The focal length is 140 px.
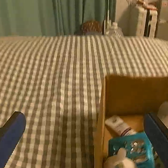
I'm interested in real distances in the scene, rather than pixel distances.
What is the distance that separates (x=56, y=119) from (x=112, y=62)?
0.24 metres

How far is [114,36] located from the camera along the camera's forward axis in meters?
0.54

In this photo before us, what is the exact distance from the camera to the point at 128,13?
6.168 ft

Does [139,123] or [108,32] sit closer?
[139,123]

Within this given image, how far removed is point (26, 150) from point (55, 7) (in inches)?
82.51

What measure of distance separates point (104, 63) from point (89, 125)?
8.21 inches

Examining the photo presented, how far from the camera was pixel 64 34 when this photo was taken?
2.23m

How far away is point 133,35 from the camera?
1.76 meters

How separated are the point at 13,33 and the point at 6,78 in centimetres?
74.4

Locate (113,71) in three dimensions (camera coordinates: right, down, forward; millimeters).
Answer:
(83, -35, 395)

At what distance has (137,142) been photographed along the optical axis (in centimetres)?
19.6

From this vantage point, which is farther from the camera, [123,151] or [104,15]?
[104,15]

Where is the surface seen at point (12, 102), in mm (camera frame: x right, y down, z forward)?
(-173, 47, 318)

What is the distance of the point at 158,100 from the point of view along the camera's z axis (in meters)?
0.26

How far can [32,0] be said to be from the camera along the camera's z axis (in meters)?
1.14

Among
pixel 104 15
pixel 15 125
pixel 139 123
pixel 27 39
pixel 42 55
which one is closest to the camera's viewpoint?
pixel 15 125

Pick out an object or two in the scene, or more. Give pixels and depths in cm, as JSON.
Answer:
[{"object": "checked bed", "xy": [43, 81], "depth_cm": 37.0}, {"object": "cardboard box", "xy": [136, 95], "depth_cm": 25.6}]

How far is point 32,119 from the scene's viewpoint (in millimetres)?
284
